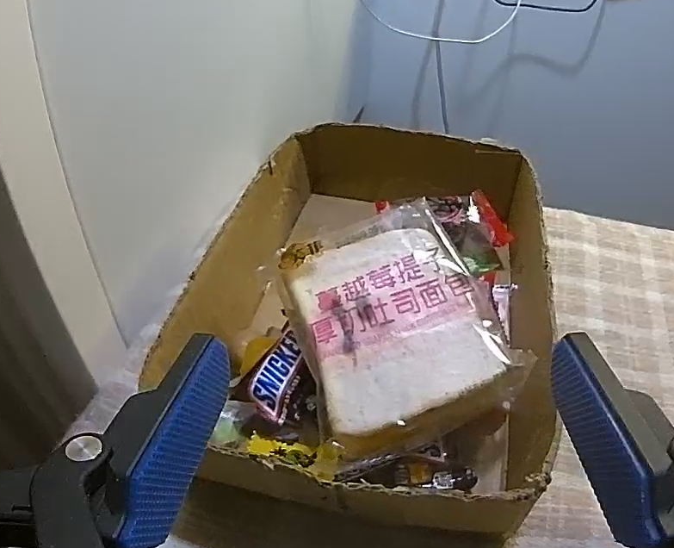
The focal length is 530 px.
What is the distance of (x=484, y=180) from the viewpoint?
14.48 inches

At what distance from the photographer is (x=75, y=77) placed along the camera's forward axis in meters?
0.220

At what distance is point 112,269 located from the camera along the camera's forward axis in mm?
290

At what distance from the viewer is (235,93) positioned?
395 millimetres

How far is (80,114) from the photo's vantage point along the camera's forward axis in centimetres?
23.3

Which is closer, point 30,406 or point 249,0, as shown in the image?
point 30,406

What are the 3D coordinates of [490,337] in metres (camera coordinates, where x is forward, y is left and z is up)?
(0.219, -0.065, -0.028)

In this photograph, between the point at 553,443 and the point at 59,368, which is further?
the point at 59,368

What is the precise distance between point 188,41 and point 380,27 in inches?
20.17

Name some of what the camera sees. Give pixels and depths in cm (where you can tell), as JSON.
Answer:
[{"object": "bagged toast", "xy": [401, 326], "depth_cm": 23.0}, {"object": "cardboard box", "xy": [530, 232]}]

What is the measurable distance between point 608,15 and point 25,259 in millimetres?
754

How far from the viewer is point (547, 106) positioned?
0.737 m

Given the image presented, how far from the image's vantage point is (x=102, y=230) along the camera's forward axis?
0.274 m

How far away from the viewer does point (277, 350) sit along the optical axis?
0.875 ft

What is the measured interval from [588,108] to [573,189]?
14.8 centimetres

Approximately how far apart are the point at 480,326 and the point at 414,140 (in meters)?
0.187

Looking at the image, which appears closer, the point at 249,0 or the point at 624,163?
the point at 249,0

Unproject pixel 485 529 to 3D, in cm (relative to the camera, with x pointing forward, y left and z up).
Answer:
(19.4, -5.8, -10.7)
